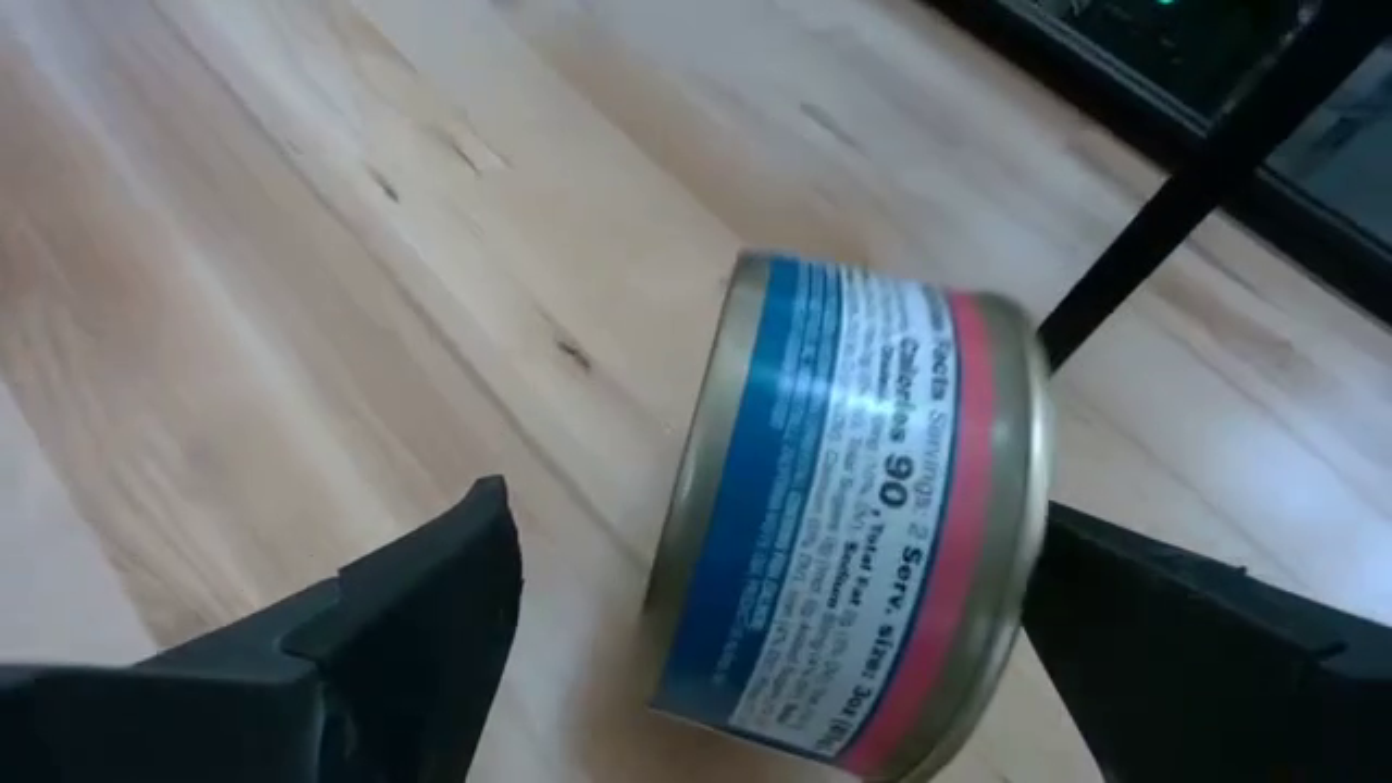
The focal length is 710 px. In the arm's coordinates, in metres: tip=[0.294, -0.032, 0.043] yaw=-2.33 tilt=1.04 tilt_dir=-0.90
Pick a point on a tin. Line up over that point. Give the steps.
Tin: pixel (853, 531)
Going straight down, the gripper lands at: (774, 518)
Error right in the image ≈ 0.002 m
Error up in the image ≈ -0.013 m
Image right, in the arm's axes = (cos(yaw), sin(yaw)) = (cos(-2.33), sin(-2.33)) = (-0.688, -0.725)
Image up, in the arm's axes = (-sin(yaw), cos(yaw)) = (0.725, -0.688)
Move = error right × image right + error up × image up = 0.002 × (-0.688, -0.725) + (-0.013) × (0.725, -0.688) = (-0.011, 0.007) m
New position = tip + move = (0.294, -0.032) + (-0.011, 0.007) = (0.283, -0.025) m
Distance to move = √((-0.011)² + 0.007²) = 0.013 m
Lined up before moving (within 0.02 m)? 0.013 < 0.02, so yes
